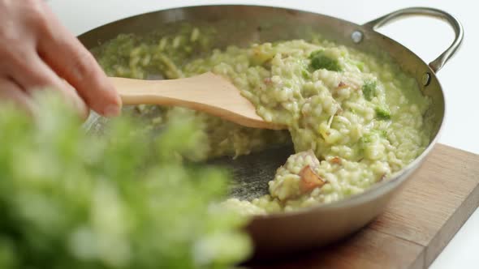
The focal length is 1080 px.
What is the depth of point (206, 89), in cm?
86.1
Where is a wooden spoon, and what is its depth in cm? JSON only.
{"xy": [195, 96], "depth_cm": 84.8}
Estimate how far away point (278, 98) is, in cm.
83.5
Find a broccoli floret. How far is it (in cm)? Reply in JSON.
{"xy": [324, 61], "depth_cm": 85.3}
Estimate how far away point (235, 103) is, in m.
0.85
